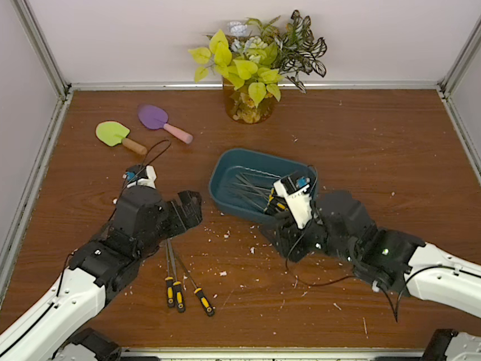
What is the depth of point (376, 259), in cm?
58.7
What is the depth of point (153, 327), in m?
0.817
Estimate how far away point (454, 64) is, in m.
1.195
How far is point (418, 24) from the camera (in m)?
1.096
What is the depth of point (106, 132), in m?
1.138
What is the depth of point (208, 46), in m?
0.994
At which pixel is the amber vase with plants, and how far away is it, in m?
(255, 56), 1.038 m
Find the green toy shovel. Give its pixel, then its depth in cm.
(114, 134), 112.6 cm
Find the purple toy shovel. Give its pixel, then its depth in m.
(156, 119), 1.168 m
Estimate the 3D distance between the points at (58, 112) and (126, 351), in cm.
73.5
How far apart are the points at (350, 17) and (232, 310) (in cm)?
77.6
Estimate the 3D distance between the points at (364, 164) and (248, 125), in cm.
32.9
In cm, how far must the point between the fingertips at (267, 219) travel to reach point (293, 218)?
10.1
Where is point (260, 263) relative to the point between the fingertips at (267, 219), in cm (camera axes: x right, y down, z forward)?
-0.7, 11.9, 9.6
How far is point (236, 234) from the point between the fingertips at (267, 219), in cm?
17.1
